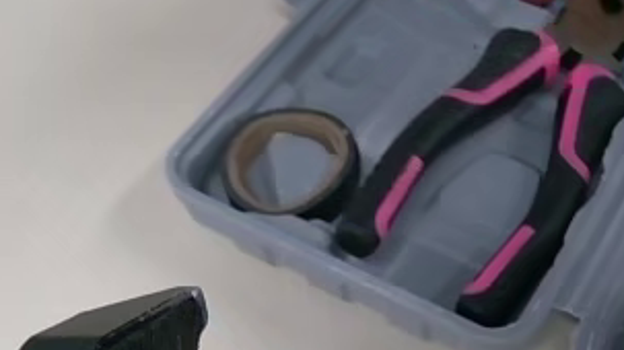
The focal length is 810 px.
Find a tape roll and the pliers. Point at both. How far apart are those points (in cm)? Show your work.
Tape roll: at (309, 124), depth ≈ 25.9 cm
Pliers: at (602, 17), depth ≈ 28.1 cm
Offset across the image ≈ 10.7 cm
Depth offset = 28.1 - 25.9 = 2.2 cm
Total distance = √(offset across the image² + depth offset²) = √(10.7² + 2.2²) = 10.9 cm
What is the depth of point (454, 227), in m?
0.241
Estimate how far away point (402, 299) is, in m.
0.213
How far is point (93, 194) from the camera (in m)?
0.254
